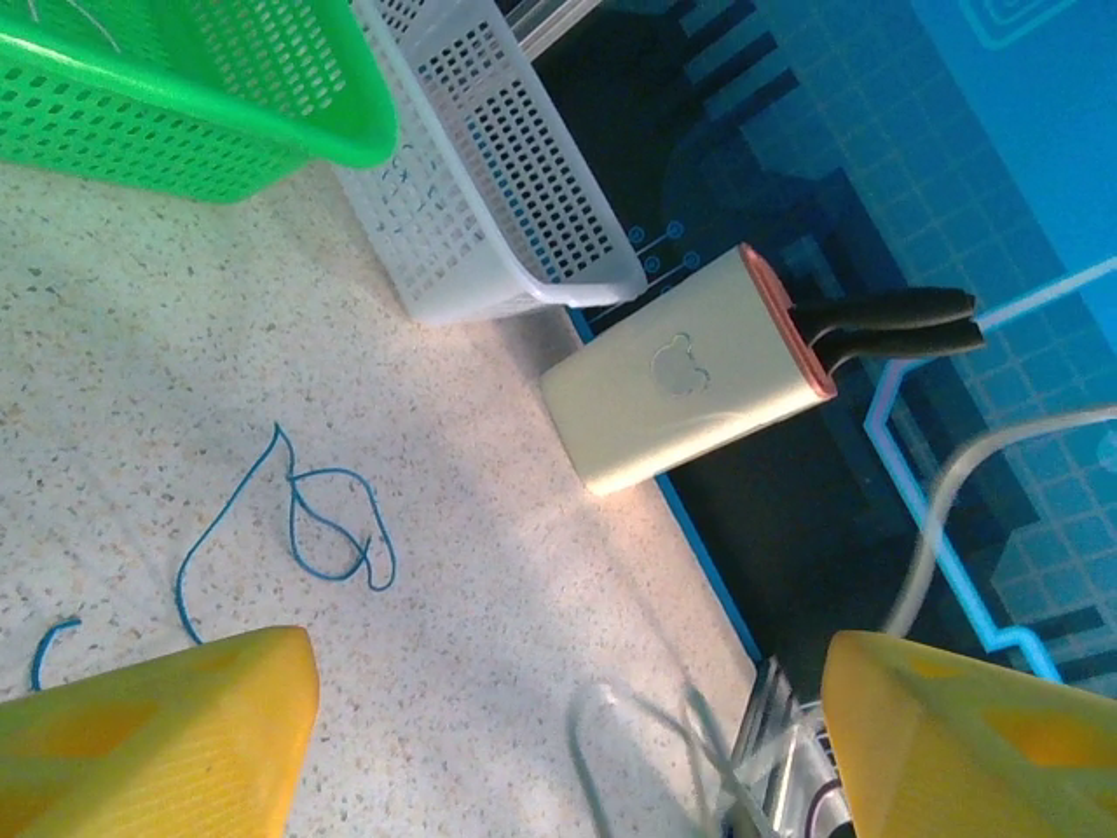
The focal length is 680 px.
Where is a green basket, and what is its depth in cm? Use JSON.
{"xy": [203, 100], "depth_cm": 25.0}
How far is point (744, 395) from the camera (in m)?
0.50
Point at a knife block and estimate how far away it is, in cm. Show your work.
Pixel: (707, 365)
Endpoints: (643, 309), (716, 448)
Size in pixels = sqrt((716 - 643)^2 + (448 - 309)^2) = 157 px
True size ≈ 12.4 cm
Distance = focal length * true size / size in pixels = 680 * 12.4 / 157 = 53.7 cm
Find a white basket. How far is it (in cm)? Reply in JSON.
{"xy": [486, 217], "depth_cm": 39.4}
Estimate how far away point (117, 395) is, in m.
0.28
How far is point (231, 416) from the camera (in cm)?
31.7
